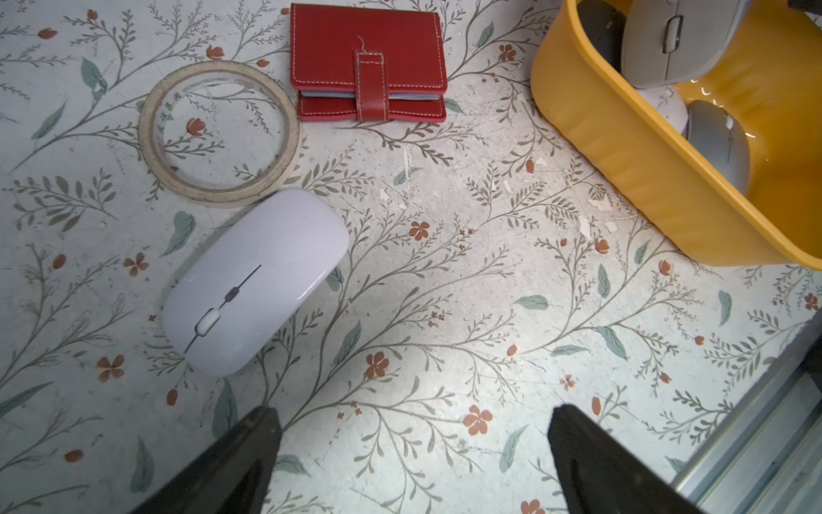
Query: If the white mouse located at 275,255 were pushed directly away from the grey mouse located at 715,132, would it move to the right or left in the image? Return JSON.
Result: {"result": "left"}
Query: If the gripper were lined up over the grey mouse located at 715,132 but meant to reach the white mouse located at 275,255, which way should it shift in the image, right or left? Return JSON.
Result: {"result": "left"}
